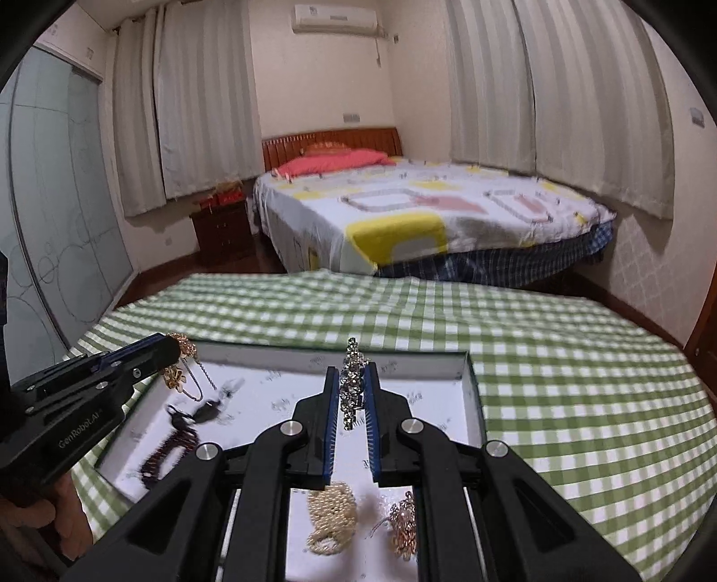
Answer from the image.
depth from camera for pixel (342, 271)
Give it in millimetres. 531 millimetres.
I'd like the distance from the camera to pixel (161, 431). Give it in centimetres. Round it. 22 centimetres.
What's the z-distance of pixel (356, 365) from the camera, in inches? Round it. 5 inches.
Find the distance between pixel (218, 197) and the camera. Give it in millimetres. 1911 millimetres.
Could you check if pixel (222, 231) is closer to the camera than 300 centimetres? Yes.
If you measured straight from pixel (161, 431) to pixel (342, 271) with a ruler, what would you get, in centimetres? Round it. 42 centimetres.
